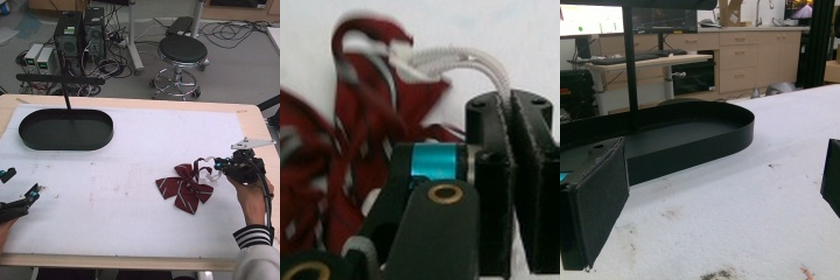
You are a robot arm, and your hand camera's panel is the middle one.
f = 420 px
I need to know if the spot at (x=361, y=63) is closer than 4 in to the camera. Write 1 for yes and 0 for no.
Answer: 0
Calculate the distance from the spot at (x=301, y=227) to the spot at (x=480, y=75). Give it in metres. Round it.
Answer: 0.11 m
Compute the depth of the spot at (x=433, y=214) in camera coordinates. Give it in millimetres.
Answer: 66 mm
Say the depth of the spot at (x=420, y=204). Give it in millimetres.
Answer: 69 mm
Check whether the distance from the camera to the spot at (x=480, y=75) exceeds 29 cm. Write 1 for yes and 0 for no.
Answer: 0
